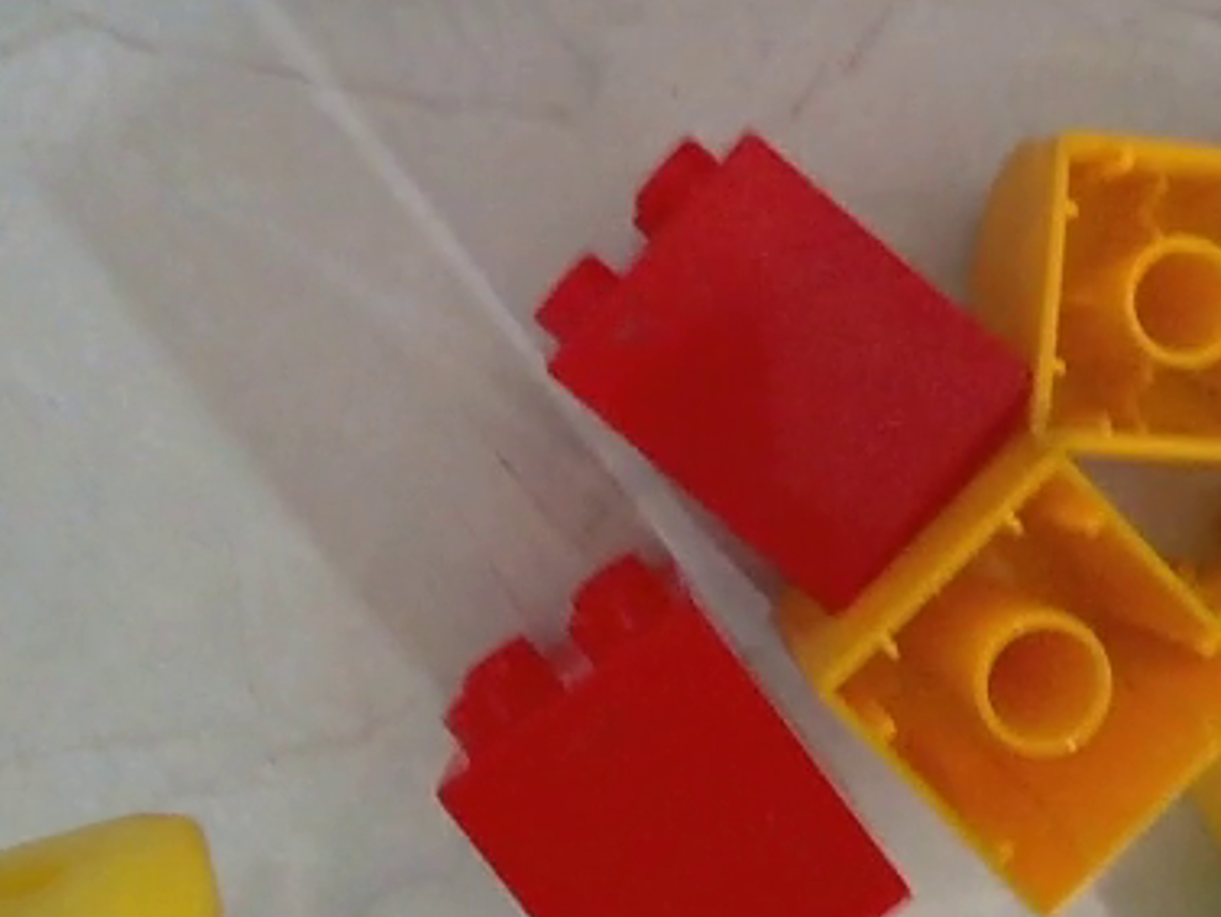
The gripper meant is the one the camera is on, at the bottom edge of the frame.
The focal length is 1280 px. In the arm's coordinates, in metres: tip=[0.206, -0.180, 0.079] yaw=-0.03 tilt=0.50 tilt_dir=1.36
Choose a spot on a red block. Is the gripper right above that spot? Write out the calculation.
Red block: pixel (665, 818)
Spot straight below the gripper: (685, 768)
Offset right in the picture ≈ -0.002 m
Offset up in the picture ≈ -0.005 m
Picture right, in the arm's axes = (cos(yaw), sin(yaw)) = (cos(-0.03), sin(-0.03)) = (1.000, -0.030)
Picture up, in the arm's axes = (-sin(yaw), cos(yaw)) = (0.030, 1.000)
Move = offset right × picture right + offset up × picture up = -0.002 × (1.000, -0.030) + (-0.005) × (0.030, 1.000) = (-0.002, -0.005) m
Goal = tip + move = (0.206, -0.180) + (-0.002, -0.005) = (0.204, -0.185) m
Distance to move = √((-0.002)² + (-0.005)²) = 0.005 m
Lined up (within 0.02 m)? 0.005 < 0.02, so yes
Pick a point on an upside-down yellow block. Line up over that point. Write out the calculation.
Upside-down yellow block: pixel (1028, 672)
Spot straight below the gripper: (685, 768)
Offset right in the picture ≈ 0.034 m
Offset up in the picture ≈ 0.009 m
Picture right, in the arm's axes = (cos(yaw), sin(yaw)) = (cos(-0.03), sin(-0.03)) = (1.000, -0.030)
Picture up, in the arm's axes = (-sin(yaw), cos(yaw)) = (0.030, 1.000)
Move = offset right × picture right + offset up × picture up = 0.034 × (1.000, -0.030) + 0.009 × (0.030, 1.000) = (0.034, 0.008) m
Goal = tip + move = (0.206, -0.180) + (0.034, 0.008) = (0.240, -0.172) m
Distance to move = √(0.034² + 0.008²) = 0.035 m
Lined up already (within 0.02 m)? 0.035 ≥ 0.02, so no
